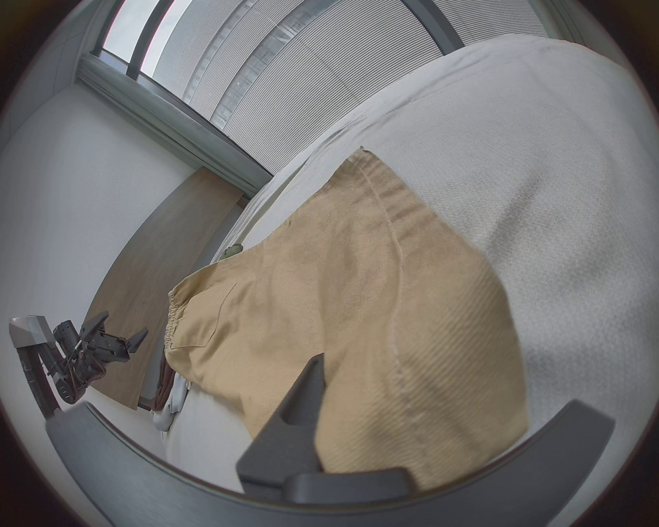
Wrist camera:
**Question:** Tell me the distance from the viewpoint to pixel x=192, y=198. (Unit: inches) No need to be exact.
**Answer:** 37 in or so.

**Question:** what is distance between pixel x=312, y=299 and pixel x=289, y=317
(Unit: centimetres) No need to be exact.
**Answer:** Around 2 cm.

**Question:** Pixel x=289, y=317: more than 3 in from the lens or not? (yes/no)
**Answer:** yes

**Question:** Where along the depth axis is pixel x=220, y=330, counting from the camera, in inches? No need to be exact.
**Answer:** About 8 in from the camera.

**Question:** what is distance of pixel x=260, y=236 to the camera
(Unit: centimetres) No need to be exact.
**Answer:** About 36 cm from the camera.

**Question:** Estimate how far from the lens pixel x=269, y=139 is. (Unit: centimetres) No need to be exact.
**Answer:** Roughly 100 cm.

